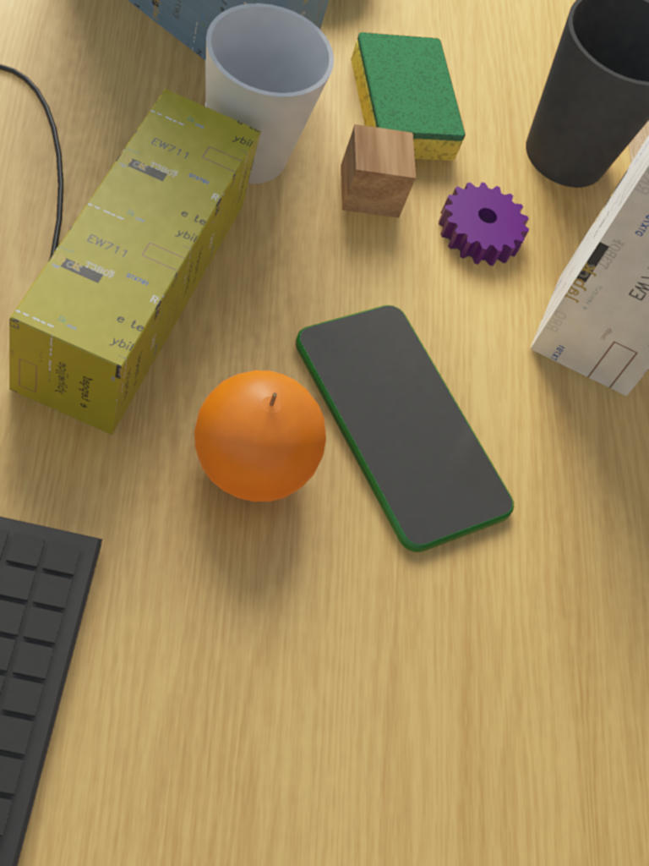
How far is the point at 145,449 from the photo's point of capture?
69.3 cm

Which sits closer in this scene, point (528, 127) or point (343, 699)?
point (343, 699)

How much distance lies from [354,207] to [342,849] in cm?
41.6

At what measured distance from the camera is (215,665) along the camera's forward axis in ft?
2.091

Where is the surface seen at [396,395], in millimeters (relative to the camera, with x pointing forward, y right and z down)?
(741, 44, -23)

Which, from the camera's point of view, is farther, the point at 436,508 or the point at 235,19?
the point at 235,19

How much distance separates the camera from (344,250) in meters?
0.801

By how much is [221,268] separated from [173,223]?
0.281 ft

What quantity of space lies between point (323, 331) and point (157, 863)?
0.328 m

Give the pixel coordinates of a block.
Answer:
(377, 171)

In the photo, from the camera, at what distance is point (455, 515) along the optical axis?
70.7 centimetres

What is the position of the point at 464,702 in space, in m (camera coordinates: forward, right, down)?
(0.658, 0.076, 0.146)

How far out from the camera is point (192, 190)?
704 mm

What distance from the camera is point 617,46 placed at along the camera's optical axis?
0.851 meters

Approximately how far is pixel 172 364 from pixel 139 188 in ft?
0.343

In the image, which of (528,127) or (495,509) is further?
(528,127)

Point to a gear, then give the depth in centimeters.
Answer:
[483,223], 81.8 centimeters

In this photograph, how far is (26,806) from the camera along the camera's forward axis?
1.863 ft

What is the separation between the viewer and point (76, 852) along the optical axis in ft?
1.889
